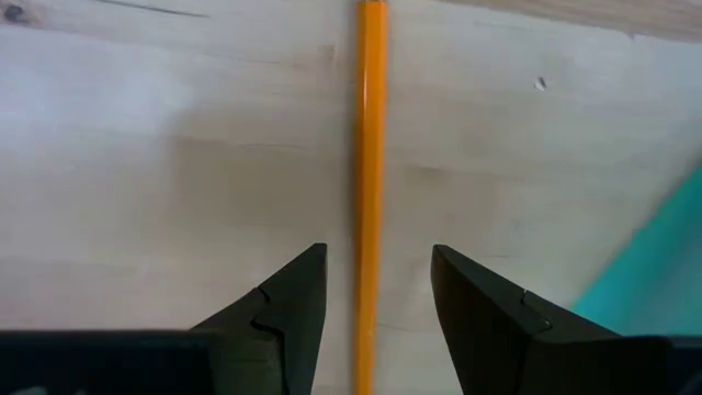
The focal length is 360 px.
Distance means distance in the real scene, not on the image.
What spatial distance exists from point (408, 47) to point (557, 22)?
3.9cm

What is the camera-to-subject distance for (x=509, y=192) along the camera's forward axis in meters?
0.11

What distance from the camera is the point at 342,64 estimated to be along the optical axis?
0.304 ft

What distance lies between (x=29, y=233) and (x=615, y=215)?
0.18 metres

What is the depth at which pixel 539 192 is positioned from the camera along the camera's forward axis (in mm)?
109

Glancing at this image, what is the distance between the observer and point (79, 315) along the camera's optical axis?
11.9 centimetres

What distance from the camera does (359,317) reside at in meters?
0.12

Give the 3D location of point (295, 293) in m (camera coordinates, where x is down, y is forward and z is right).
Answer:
(0.019, 0.073, -0.012)

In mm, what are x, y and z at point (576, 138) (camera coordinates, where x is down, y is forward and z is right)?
(-18, 104, 66)

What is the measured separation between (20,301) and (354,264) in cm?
11.1

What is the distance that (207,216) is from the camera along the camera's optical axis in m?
0.11

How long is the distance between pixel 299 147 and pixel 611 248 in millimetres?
109

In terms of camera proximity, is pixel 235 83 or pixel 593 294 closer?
pixel 235 83

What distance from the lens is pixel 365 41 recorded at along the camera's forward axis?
90mm

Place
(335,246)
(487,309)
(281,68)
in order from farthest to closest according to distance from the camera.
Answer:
(335,246), (281,68), (487,309)

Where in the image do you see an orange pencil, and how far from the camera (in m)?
(369, 165), 0.102 m

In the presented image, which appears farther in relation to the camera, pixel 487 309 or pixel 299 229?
pixel 299 229

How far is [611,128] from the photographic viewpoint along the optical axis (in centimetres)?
10.3
